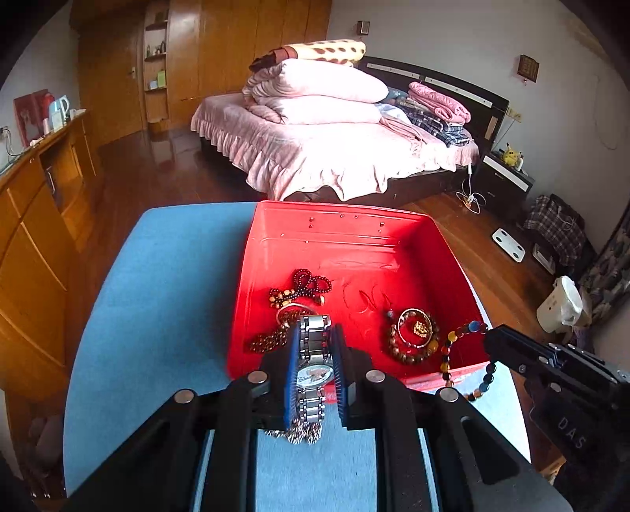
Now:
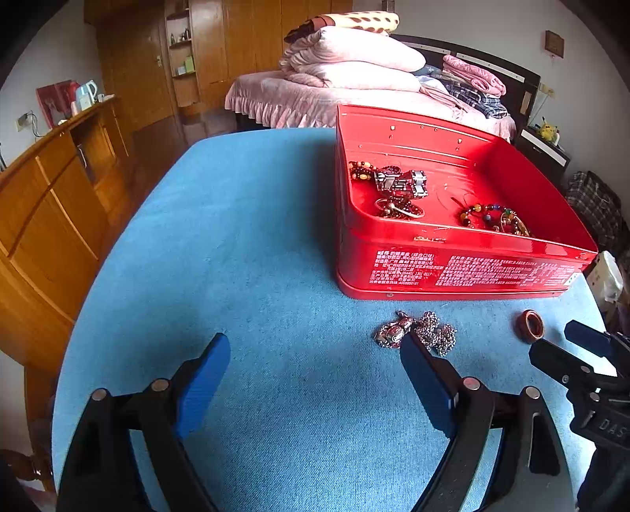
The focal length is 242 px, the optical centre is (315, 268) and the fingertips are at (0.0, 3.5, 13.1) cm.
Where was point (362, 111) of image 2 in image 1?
[282, 206]
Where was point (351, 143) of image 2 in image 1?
[273, 233]
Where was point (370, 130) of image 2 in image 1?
[290, 222]
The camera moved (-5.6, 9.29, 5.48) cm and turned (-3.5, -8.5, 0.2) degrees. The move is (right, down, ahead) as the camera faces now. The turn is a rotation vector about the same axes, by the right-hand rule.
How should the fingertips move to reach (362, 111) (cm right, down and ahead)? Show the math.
In image 1: (282, 206)
Lens distortion: too large to triangulate
Estimated depth ≈ 24.6 cm
Right of the camera ≈ 5.8 cm
Down from the camera ≈ -19.2 cm
From the fingertips = (right, down, depth) − fingertips = (5.8, -19.2, 24.6) − (0.0, 3.5, 13.1) = (5.8, -22.7, 11.5) cm
Between the fingers? no
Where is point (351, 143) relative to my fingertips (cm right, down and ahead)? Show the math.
In image 1: (273, 233)
Lens distortion: too large to triangulate
Estimated depth ≈ 28.3 cm
Right of the camera ≈ 4.8 cm
Down from the camera ≈ -16.2 cm
From the fingertips = (right, down, depth) − fingertips = (4.8, -16.2, 28.3) − (0.0, 3.5, 13.1) = (4.8, -19.7, 15.2) cm
Between the fingers? no
